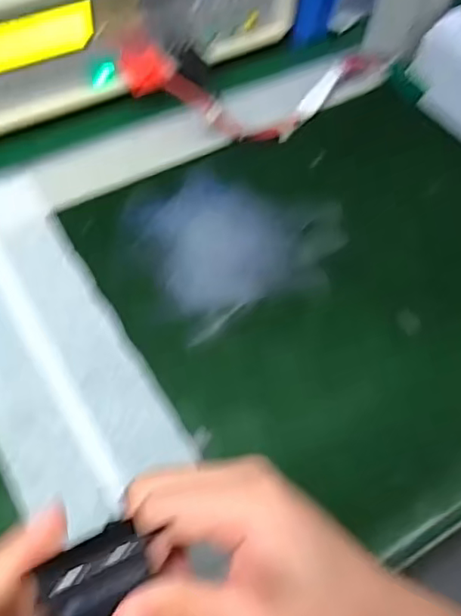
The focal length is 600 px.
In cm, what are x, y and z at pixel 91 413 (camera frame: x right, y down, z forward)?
(-7.8, 5.9, 32.9)

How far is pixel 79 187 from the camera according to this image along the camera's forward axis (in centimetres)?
41.3

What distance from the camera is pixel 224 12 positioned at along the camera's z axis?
0.467 m

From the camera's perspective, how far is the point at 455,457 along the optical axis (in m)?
0.336

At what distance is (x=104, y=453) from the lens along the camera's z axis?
316 millimetres

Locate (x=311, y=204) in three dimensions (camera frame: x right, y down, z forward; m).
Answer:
(0.057, -0.073, 0.430)

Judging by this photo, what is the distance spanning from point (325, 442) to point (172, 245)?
16.2cm

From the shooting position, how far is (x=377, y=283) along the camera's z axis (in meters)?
0.398

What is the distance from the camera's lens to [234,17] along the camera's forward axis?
0.475 m

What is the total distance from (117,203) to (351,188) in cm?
16.7

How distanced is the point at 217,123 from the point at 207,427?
0.764 ft

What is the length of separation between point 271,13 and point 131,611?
0.453 m

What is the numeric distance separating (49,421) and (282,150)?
0.264 metres

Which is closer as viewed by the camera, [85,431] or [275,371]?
[85,431]

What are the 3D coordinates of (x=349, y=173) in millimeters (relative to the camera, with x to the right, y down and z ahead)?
(86, -97, 445)

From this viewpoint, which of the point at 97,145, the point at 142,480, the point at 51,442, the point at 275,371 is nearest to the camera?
the point at 142,480

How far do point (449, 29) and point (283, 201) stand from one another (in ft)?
0.634

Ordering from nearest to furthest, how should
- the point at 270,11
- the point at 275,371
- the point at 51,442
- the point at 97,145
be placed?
the point at 51,442, the point at 275,371, the point at 97,145, the point at 270,11

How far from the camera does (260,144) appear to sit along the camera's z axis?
1.510 ft

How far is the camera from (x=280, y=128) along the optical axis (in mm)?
464

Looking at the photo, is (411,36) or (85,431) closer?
(85,431)

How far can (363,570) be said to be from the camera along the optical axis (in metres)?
0.216

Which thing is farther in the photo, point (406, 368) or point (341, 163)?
point (341, 163)
